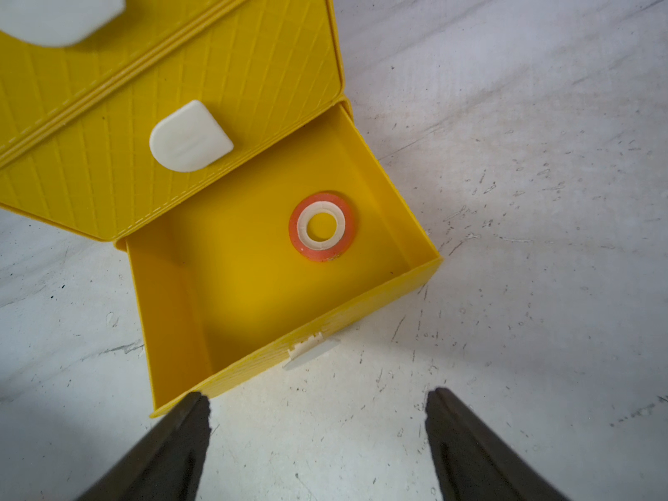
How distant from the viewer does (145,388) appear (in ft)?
0.752

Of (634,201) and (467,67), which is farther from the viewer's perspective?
(467,67)

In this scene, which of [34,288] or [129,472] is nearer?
[129,472]

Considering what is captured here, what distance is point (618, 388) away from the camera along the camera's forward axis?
6.92 inches

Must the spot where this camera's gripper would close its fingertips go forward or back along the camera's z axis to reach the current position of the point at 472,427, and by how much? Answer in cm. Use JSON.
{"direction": "back", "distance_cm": 1.9}

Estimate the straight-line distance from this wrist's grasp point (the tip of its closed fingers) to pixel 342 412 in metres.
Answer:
0.116

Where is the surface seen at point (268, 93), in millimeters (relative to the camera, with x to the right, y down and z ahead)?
(-37, -81, 152)

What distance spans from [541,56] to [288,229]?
0.843 feet

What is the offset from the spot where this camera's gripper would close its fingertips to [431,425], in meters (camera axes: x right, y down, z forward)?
(0.038, 0.005, 0.001)

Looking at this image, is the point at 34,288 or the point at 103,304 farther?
the point at 34,288

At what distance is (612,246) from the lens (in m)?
0.198

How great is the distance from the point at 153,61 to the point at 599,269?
0.275m

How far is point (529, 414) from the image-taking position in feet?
0.588

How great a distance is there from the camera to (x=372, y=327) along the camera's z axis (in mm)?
211

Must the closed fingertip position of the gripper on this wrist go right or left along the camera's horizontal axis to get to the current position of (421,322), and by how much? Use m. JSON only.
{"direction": "right", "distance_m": 0.068}

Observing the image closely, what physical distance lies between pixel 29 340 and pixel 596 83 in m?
0.561

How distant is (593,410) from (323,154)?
0.244 metres

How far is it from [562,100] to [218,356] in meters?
0.335

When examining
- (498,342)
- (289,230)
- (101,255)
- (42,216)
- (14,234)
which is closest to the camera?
(42,216)

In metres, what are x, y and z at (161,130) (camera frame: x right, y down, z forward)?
(-0.085, -0.055, 0.131)

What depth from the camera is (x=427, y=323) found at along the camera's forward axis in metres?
0.205

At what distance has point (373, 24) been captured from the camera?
11.84 inches

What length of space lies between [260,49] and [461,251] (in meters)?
0.179

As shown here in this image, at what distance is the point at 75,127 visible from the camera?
11.7cm

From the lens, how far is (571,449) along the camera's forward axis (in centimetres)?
17.1

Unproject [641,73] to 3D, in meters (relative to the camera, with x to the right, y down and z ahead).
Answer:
(0.234, -0.126, 0.229)

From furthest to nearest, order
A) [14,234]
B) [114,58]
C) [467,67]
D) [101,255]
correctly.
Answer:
[14,234]
[101,255]
[467,67]
[114,58]
